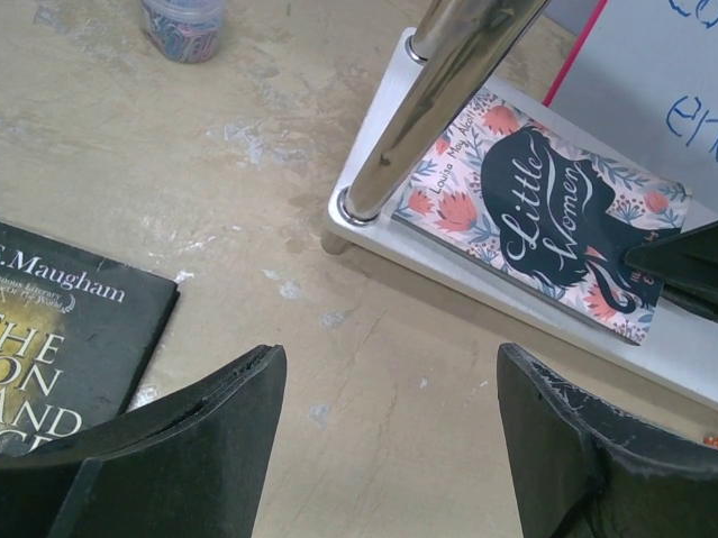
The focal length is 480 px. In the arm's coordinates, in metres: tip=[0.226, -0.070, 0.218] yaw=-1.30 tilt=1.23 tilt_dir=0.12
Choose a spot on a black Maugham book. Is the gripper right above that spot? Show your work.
Black Maugham book: at (52, 315)
Going straight down, the gripper lands at: (281, 413)
Offset right in the image ≈ -0.139 m
Offset up in the image ≈ 0.047 m
Image right, in the arm's axes = (cos(yaw), sin(yaw)) = (cos(-1.30), sin(-1.30)) = (0.267, -0.964)
Image up, in the arm's axes = (-sin(yaw), cos(yaw)) = (0.964, 0.267)
Move = offset right · image right + offset up · image up = -0.139 · (0.267, -0.964) + 0.047 · (0.964, 0.267) = (0.008, 0.147) m
New position = tip + move = (0.226, -0.070) + (0.008, 0.147) = (0.234, 0.077) m
Length of the move = √(0.008² + 0.147²) = 0.147 m
Lined up (within 0.02 m)? 0.147 ≥ 0.02, so no
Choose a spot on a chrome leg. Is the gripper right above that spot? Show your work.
Chrome leg: at (479, 27)
Going straight down, the gripper lands at: (281, 413)
Offset right in the image ≈ 0.022 m
Offset up in the image ≈ 0.117 m
Image right, in the arm's axes = (cos(yaw), sin(yaw)) = (cos(-1.30), sin(-1.30)) = (0.267, -0.964)
Image up, in the arm's axes = (-sin(yaw), cos(yaw)) = (0.964, 0.267)
Move = offset right · image right + offset up · image up = 0.022 · (0.267, -0.964) + 0.117 · (0.964, 0.267) = (0.119, 0.010) m
New position = tip + move = (0.226, -0.070) + (0.119, 0.010) = (0.345, -0.060) m
Length of the move = √(0.119² + 0.010²) = 0.119 m
Lined up (within 0.02 m)? 0.119 ≥ 0.02, so no
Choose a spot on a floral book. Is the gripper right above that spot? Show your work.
Floral book: at (535, 204)
Going straight down, the gripper lands at: (281, 413)
Offset right in the image ≈ 0.151 m
Offset up in the image ≈ 0.143 m
Image right, in the arm's axes = (cos(yaw), sin(yaw)) = (cos(-1.30), sin(-1.30)) = (0.267, -0.964)
Image up, in the arm's axes = (-sin(yaw), cos(yaw)) = (0.964, 0.267)
Move = offset right · image right + offset up · image up = 0.151 · (0.267, -0.964) + 0.143 · (0.964, 0.267) = (0.178, -0.107) m
New position = tip + move = (0.226, -0.070) + (0.178, -0.107) = (0.404, -0.177) m
Length of the move = √(0.178² + (-0.107)²) = 0.208 m
Lined up (within 0.02 m)? 0.208 ≥ 0.02, so no
